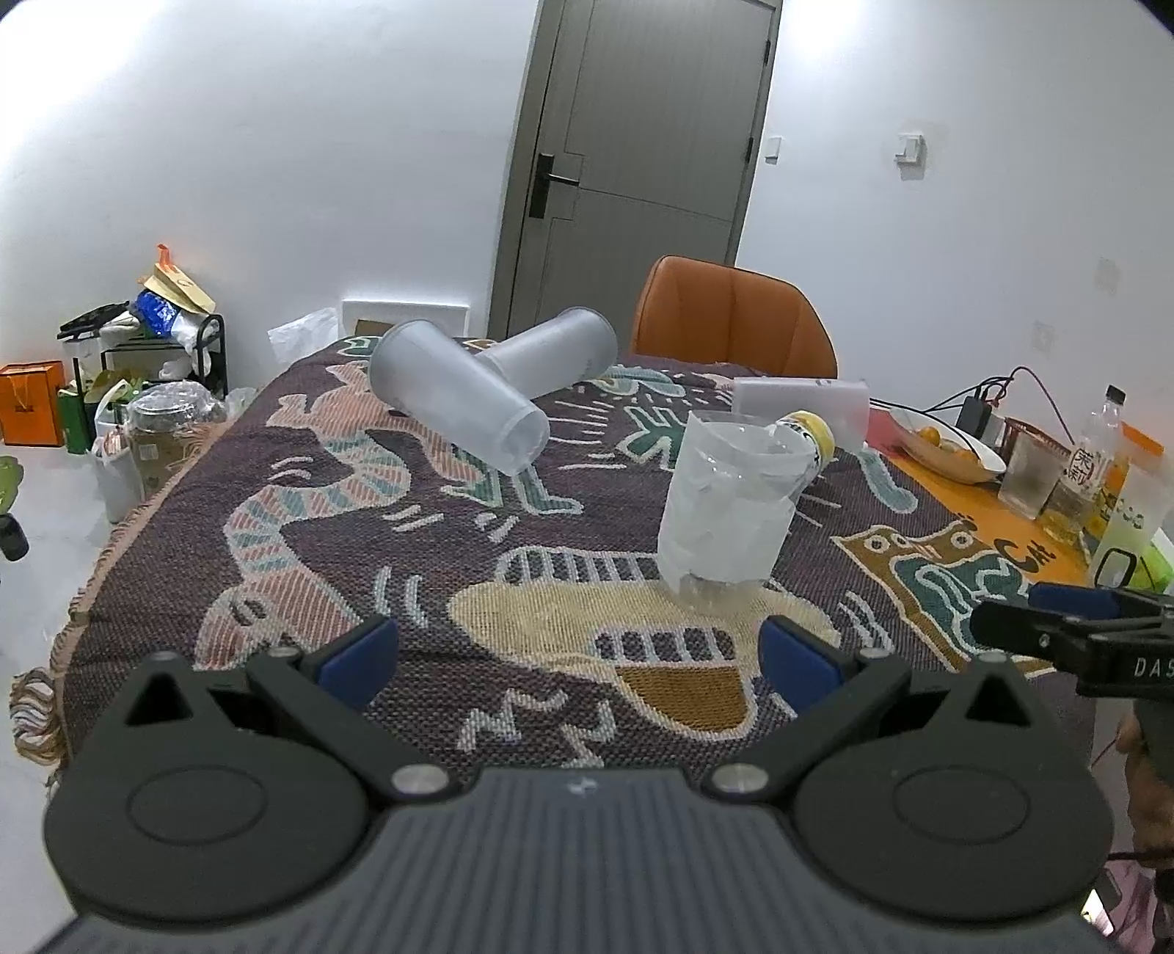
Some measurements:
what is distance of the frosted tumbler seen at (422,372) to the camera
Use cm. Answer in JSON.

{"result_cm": 39.9}

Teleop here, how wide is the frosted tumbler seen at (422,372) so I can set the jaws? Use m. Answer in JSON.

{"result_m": 0.062}

